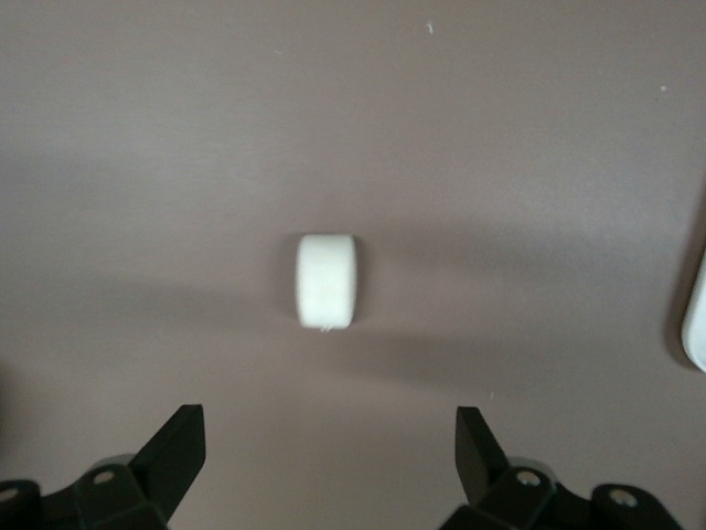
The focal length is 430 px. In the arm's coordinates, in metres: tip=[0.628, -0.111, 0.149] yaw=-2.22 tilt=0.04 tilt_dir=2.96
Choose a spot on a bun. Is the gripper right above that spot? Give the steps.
Bun: pixel (327, 282)
Going straight down, the gripper lands at: (338, 330)
Offset right in the picture ≈ -0.005 m
Offset up in the picture ≈ 0.041 m
Picture right, in the arm's axes = (cos(yaw), sin(yaw)) = (cos(-2.22), sin(-2.22)) = (-0.605, -0.797)
Picture up, in the arm's axes = (-sin(yaw), cos(yaw)) = (0.797, -0.605)
Move = offset right × picture right + offset up × picture up = -0.005 × (-0.605, -0.797) + 0.041 × (0.797, -0.605) = (0.036, -0.021) m
Target = tip + move = (0.628, -0.111) + (0.036, -0.021) = (0.664, -0.132) m
Distance to move = √(0.036² + (-0.021)²) = 0.042 m
Lined up (within 0.02 m)? 0.042 ≥ 0.02, so no
